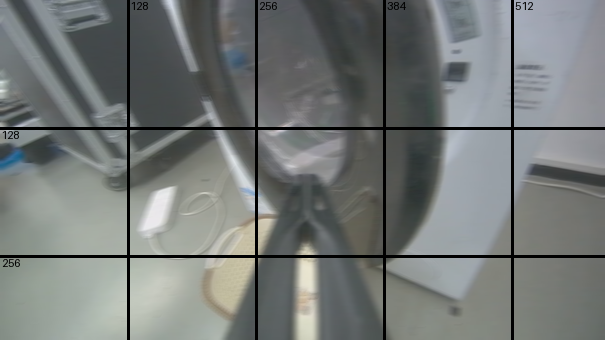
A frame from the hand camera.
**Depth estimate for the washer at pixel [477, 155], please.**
~28.2cm.

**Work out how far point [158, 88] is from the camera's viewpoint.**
~100.2cm.

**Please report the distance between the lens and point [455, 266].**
~41.1cm.

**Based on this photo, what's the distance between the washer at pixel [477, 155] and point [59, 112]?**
~124.7cm.

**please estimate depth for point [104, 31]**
~78.8cm.

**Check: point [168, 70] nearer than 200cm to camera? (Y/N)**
Y.

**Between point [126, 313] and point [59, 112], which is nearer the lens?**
Point [126, 313].

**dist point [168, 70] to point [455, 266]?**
~122.4cm.

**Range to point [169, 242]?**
~76.9cm.

